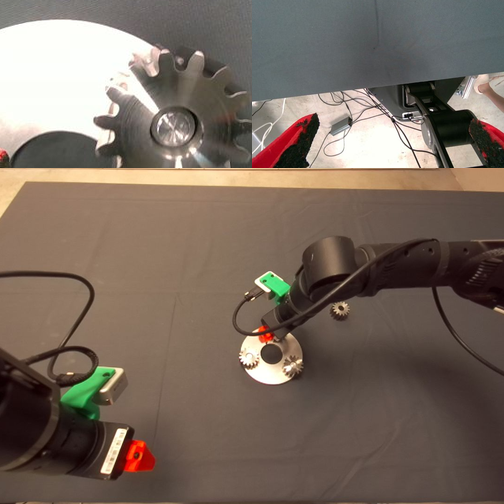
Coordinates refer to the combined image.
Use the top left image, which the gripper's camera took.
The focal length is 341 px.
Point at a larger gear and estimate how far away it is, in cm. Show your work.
Location: (175, 126)
Opposite edges: (112, 83), (228, 165)
Size in pixels = sqrt((228 - 112)^2 + (165 - 83)^2) = 142 px
Real size ≈ 4.5 cm
Distance = focal length * real size / size in pixels = 341 * 4.5 / 142 = 10.8 cm
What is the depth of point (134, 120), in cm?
10.3
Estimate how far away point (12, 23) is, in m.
0.135
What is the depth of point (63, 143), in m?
0.142
